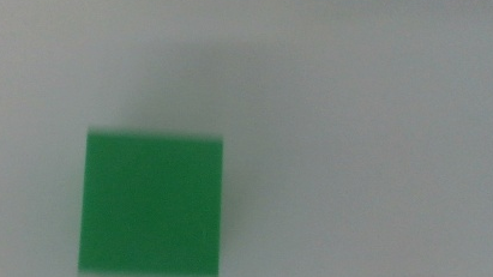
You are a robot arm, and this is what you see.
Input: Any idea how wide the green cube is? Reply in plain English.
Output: The width across the green cube works out to 0.048 meters.
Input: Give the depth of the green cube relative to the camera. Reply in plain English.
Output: The green cube appears at a camera distance of 0.194 meters.
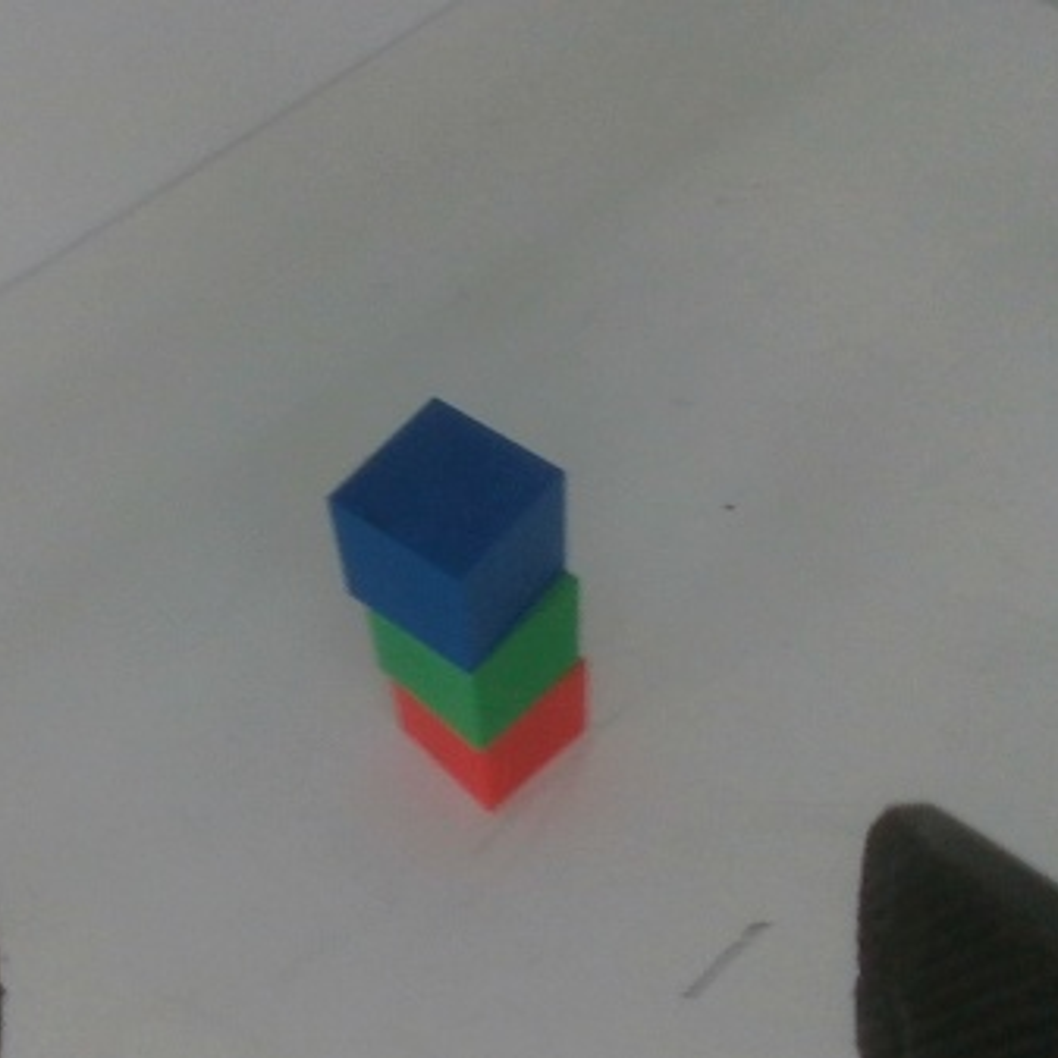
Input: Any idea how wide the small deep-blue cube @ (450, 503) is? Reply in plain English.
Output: The width across the small deep-blue cube @ (450, 503) works out to 0.068 meters.
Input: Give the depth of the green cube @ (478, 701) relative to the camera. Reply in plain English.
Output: The green cube @ (478, 701) appears at a camera distance of 0.456 meters.
